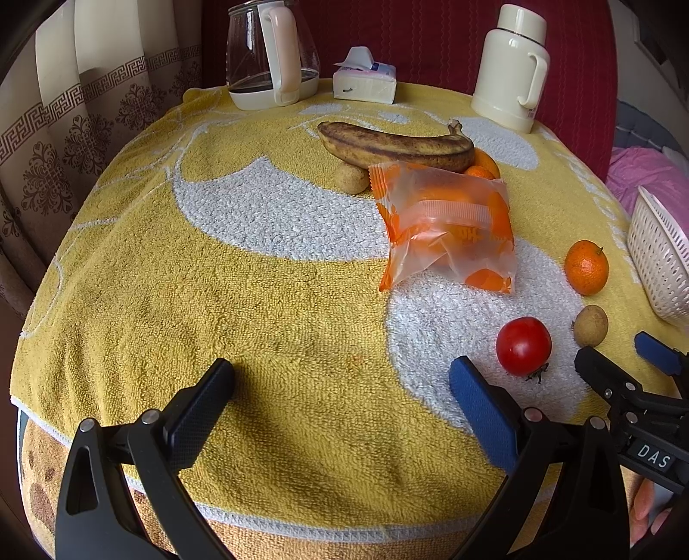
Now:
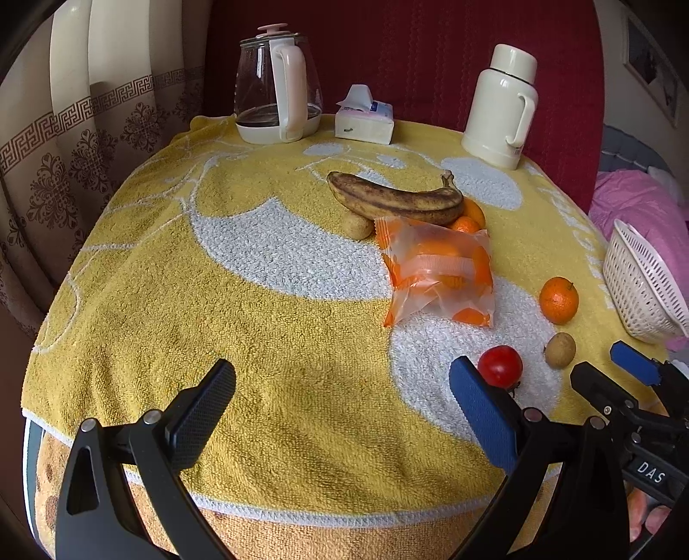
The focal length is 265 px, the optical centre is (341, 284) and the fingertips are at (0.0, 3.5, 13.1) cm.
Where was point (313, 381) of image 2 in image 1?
[287, 359]
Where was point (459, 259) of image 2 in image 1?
[471, 206]
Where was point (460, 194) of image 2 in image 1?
[470, 141]
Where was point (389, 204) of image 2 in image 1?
[385, 148]
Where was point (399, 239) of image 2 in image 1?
[398, 186]
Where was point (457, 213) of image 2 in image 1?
[467, 161]
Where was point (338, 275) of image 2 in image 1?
[328, 232]
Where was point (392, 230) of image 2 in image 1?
[390, 177]
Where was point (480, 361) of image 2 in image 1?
[500, 336]
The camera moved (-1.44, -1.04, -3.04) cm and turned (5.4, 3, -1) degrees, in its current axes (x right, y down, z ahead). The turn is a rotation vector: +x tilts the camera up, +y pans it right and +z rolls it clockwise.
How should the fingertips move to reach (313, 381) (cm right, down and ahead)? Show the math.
Match in image 1: (287, 359)
Lens distortion: small
Corrected for the turn = (287, 359) rotated by (-5.4, -3, 1) degrees = (269, 387)
Parallax in x = 269 - 313 = -44 px
Pixels from centre = 269 - 341 = -72 px
Depth = (focal length × move right - pixels from centre × move ahead) / parallax = (265 × (-1.44) - (-72) × (-3.04)) / (-44) = (-381.6 - 218.88) / (-44) = -600.48 / (-44) = 13.6 cm
Right of the camera ≈ -1.5 cm
Down from the camera ≈ 5.3 cm
From the fingertips = (right, down, depth) - fingertips = (-1.5, 5.3, 13.6) - (0.0, 3.5, 13.1) = (-1.5, 1.8, 0.5) cm
Between the fingers? no
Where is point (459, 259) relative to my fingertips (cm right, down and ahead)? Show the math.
Match in image 1: (471, 206)
Lens distortion: too large to triangulate
Depth ≈ 14.8 cm
Right of the camera ≈ 7.1 cm
Down from the camera ≈ -1.5 cm
From the fingertips = (right, down, depth) - fingertips = (7.1, -1.5, 14.8) - (0.0, 3.5, 13.1) = (7.1, -5.0, 1.7) cm
Between the fingers? no
